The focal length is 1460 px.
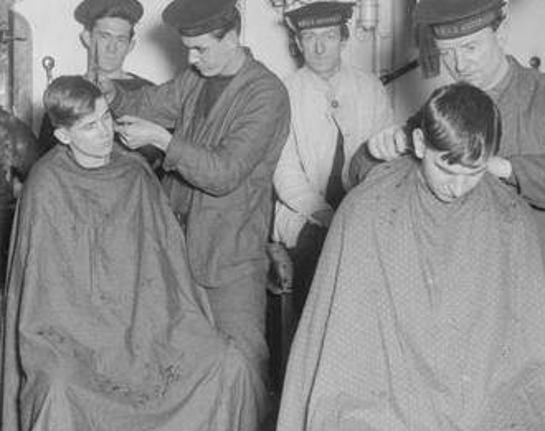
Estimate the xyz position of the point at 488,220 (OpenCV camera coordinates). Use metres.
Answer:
(0.55, 0.01, 3.72)

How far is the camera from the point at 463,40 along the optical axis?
12.5ft

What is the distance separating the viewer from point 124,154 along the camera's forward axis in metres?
4.72

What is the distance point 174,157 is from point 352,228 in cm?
100

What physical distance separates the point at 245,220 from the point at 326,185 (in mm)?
712

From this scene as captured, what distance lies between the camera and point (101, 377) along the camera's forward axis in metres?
4.44

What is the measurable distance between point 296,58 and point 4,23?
4.02 ft

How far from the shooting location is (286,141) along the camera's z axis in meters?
5.03

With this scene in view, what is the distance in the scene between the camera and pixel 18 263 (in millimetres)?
4535

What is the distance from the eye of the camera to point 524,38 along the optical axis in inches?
252

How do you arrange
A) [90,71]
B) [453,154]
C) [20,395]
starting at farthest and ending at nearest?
[90,71] > [20,395] > [453,154]

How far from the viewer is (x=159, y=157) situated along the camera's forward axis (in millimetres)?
5307

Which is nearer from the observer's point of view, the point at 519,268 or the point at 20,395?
the point at 519,268

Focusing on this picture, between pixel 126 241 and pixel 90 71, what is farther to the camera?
pixel 90 71

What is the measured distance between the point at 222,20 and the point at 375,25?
1675 mm

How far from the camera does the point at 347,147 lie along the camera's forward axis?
535 centimetres

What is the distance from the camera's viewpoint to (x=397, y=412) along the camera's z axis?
11.7 feet

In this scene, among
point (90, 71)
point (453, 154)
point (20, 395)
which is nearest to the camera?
point (453, 154)

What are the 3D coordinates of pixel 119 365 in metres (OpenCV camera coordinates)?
(-0.47, 0.46, 4.48)

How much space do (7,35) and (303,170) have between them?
55.8 inches

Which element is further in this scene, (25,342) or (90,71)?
(90,71)

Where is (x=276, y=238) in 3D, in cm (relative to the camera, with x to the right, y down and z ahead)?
(2, 9, 543)

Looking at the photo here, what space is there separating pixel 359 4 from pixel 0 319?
2251mm
